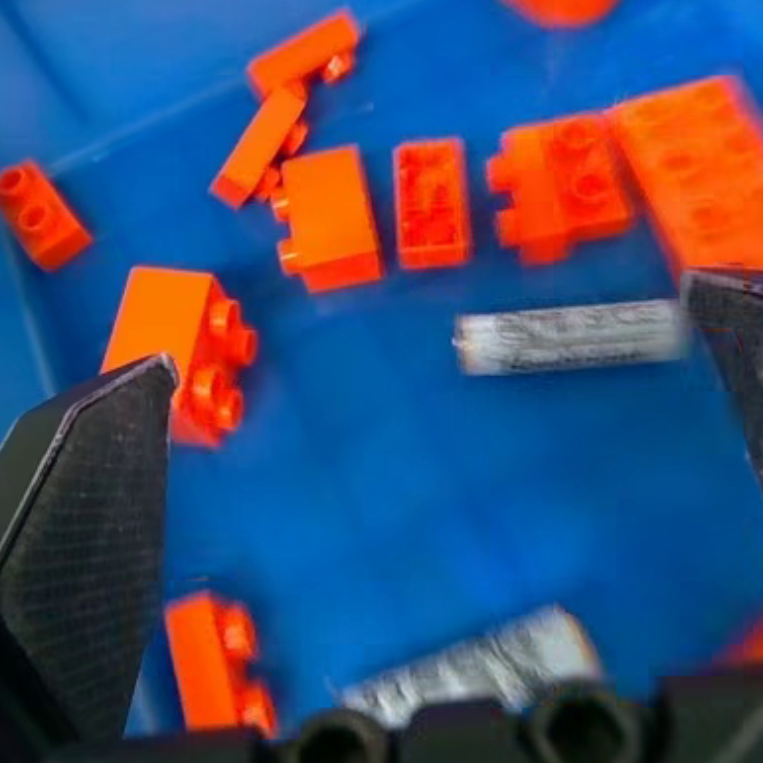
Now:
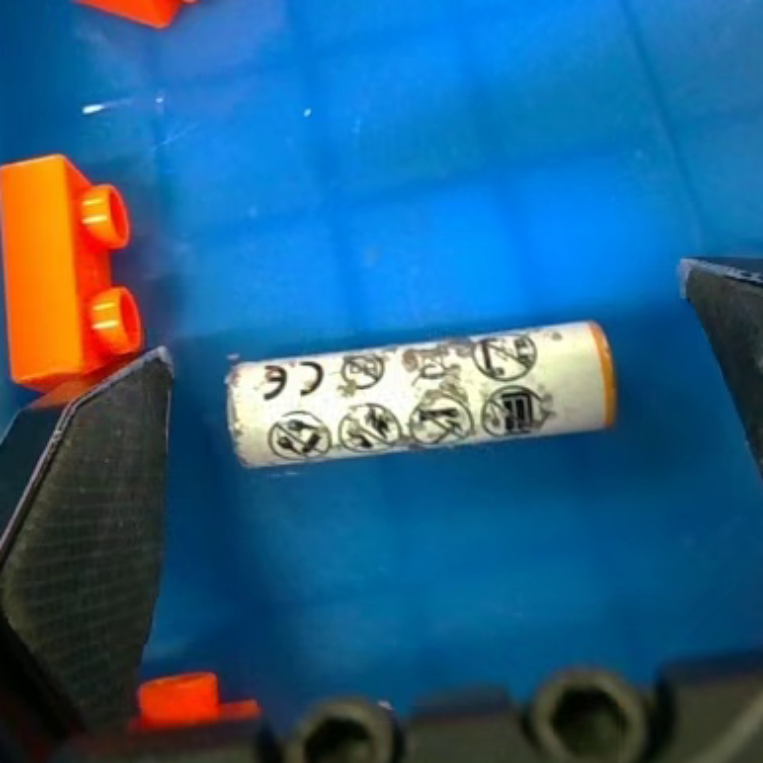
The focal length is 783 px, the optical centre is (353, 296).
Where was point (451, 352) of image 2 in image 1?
[431, 684]
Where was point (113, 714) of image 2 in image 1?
on the gripper
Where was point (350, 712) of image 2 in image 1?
on the gripper
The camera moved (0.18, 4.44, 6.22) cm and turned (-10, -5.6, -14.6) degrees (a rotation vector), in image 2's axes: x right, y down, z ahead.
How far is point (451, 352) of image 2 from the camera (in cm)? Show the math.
Same point in image 1: (431, 684)
Lens distortion: small
With the camera's turn undone = (431, 684) rotated by (10, 5.6, 14.6) degrees = (422, 545)
Shift in y = 545 - 352 = 193 px
Pixels from centre = 545 - 296 = 249 px
Depth = (focal length · move down - pixels from centre · move ahead) / shift = (783 · 4.44 - 249 · 6.22) / 193 = (3476.52 - 1548.78) / 193 = 1927.74 / 193 = 10.0 cm
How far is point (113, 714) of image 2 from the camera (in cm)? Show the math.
Same point in image 1: it moves with the camera, so can't triangulate
Depth ≈ 7.2 cm
